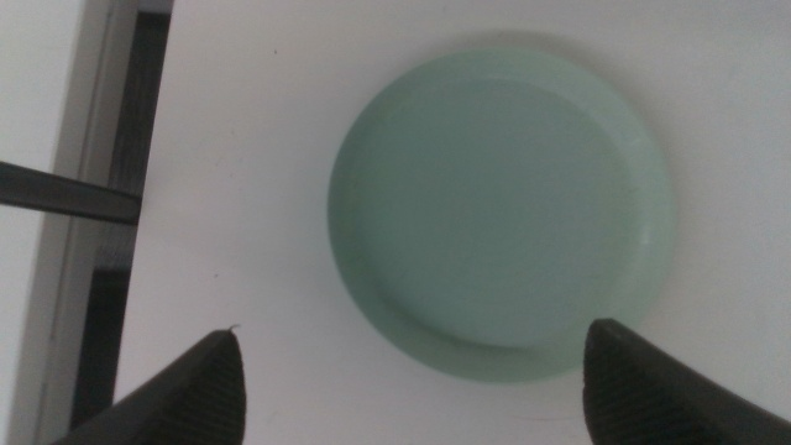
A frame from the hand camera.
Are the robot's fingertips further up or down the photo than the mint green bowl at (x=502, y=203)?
down
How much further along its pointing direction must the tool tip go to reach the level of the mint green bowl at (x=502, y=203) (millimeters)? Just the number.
197
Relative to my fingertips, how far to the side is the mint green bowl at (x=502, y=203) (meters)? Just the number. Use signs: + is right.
0.056
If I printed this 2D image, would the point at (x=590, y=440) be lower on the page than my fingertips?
yes
